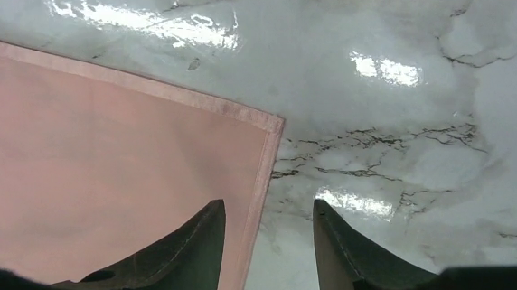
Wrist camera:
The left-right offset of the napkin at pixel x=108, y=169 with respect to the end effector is 0.099 m left.
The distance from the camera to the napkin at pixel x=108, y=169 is 0.215 m.
